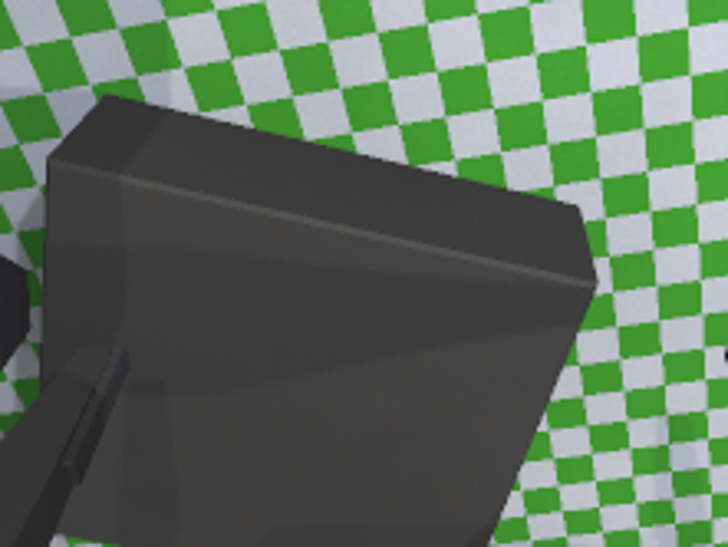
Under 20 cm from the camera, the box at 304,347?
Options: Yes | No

Yes

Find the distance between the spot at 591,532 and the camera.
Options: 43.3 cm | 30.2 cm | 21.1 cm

21.1 cm

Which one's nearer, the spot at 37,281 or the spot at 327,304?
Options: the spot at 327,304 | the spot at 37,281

the spot at 327,304

